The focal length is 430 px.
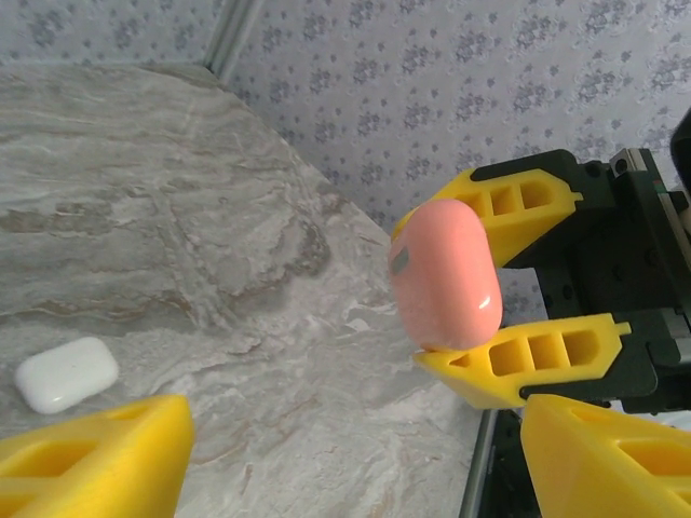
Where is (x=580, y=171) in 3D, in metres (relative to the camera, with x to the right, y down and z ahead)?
(0.087, -0.033, 0.159)

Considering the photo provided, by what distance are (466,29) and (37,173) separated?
58.5cm

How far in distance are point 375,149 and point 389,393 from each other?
0.44 metres

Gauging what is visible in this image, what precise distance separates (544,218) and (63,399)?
32.0 cm

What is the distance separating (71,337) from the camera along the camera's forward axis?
1.094 feet

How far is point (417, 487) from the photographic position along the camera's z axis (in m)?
0.42

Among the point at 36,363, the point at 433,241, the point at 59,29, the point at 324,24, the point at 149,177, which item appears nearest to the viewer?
the point at 433,241

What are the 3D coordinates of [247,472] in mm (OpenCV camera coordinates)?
(-84, 173, 342)

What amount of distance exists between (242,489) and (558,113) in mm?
626

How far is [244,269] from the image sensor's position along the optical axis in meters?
0.49

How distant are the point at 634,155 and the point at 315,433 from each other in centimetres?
34.6

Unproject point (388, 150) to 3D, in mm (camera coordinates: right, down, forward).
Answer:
(66, -191, 743)

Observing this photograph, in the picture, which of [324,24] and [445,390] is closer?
[445,390]

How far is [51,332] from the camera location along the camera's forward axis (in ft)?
1.07

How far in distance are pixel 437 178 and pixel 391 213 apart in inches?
4.29

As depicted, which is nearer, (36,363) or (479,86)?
(36,363)

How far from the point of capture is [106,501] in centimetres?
6.1

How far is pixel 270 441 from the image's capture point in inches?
14.58

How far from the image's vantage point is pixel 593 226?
6.57 inches

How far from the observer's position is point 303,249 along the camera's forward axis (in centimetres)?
57.1

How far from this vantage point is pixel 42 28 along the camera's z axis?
0.51 m

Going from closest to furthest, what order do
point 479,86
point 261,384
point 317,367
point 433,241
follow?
point 433,241, point 261,384, point 317,367, point 479,86

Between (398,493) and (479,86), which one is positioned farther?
(479,86)
